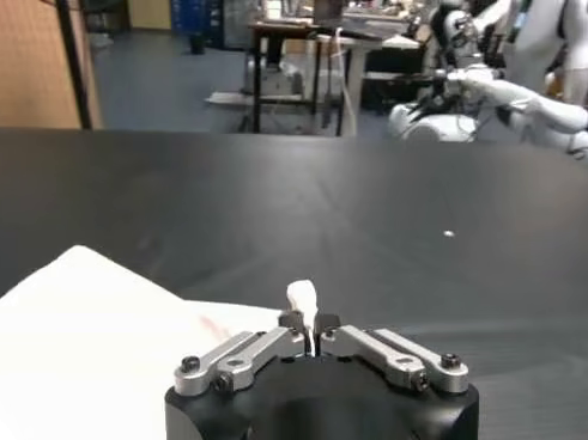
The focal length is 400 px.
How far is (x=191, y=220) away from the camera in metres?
0.316

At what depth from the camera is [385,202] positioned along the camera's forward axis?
1.189 feet

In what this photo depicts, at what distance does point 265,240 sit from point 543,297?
0.645ft

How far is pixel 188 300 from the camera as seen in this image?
0.791 ft

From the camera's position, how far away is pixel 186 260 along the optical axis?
0.274 meters

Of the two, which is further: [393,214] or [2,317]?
[393,214]

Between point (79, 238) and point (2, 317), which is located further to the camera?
point (79, 238)

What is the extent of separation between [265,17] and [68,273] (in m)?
2.188

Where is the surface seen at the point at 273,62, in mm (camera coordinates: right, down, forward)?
(-189, -1447, 3637)

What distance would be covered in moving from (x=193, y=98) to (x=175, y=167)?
3.302m

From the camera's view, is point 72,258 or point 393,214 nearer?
point 72,258

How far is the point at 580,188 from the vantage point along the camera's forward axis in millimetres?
419

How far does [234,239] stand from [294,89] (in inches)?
139.87

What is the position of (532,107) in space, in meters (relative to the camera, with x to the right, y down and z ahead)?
(0.778, -0.369, 1.293)

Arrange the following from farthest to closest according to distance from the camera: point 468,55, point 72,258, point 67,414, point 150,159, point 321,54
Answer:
point 321,54 → point 468,55 → point 150,159 → point 72,258 → point 67,414

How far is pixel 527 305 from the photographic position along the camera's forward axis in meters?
0.258

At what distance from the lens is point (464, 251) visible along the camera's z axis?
0.305 metres

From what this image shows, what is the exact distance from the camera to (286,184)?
380 millimetres

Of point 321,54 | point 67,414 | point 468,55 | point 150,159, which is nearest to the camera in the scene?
point 67,414

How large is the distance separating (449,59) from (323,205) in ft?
7.522

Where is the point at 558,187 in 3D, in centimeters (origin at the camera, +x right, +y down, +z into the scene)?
(28.0, -3.5, 41.9)

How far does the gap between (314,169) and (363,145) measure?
0.318 feet

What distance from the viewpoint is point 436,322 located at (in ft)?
0.786
